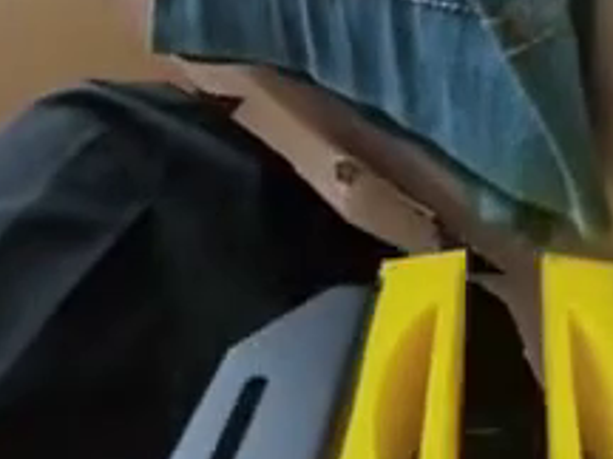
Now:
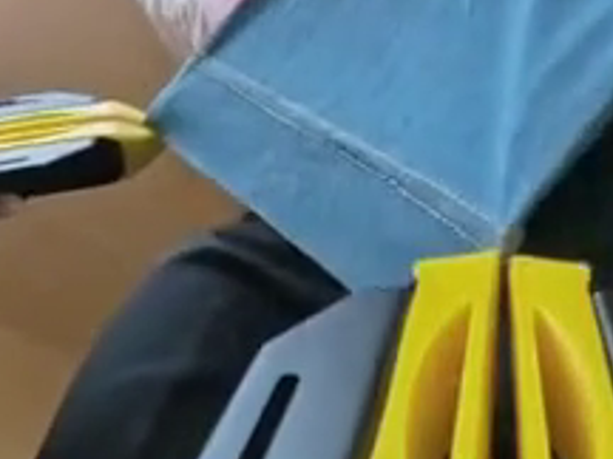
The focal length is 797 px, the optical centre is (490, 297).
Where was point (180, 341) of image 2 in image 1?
[28, 182]
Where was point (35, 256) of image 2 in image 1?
out of view
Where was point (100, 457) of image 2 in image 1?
out of view
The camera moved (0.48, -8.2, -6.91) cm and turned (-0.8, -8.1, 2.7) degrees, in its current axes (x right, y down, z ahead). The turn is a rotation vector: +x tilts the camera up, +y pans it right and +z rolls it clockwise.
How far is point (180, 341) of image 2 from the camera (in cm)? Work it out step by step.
Same point in image 1: (28, 182)
Lens distortion: too large to triangulate
Estimated depth ≈ 45.8 cm
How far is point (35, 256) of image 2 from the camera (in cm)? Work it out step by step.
Same point in image 1: out of view, so can't triangulate
Estimated depth ≈ 153.0 cm
